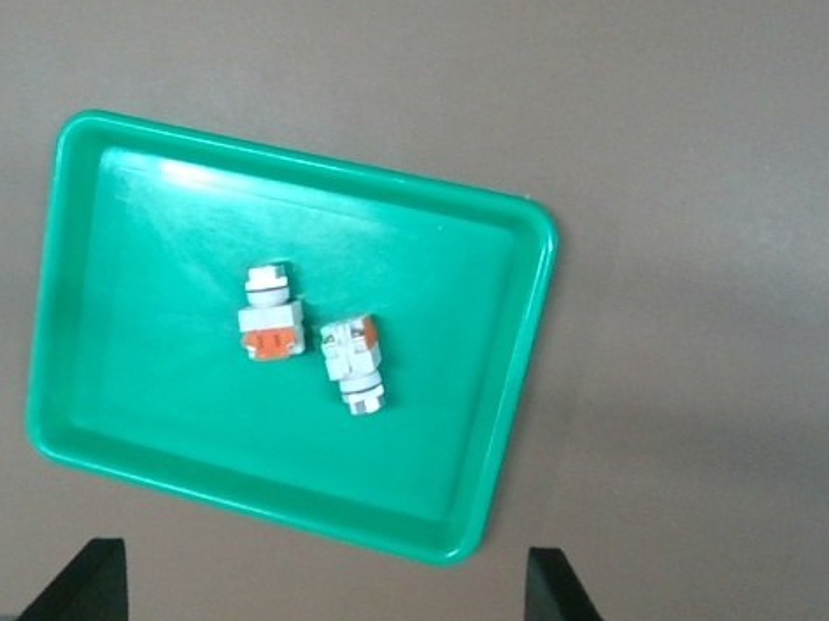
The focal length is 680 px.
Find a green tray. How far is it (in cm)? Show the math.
Position in the image: (148, 395)
Endpoints: (43, 271), (519, 391)
Apparent span = sqrt((519 - 43)**2 + (391 - 271)**2) = 491 px
Real span ~ 33.7 cm
Distance = focal length * real span / apparent span = 680 * 33.7 / 491 = 46.7 cm
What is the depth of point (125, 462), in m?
0.499
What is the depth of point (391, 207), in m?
0.456
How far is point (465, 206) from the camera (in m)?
0.429
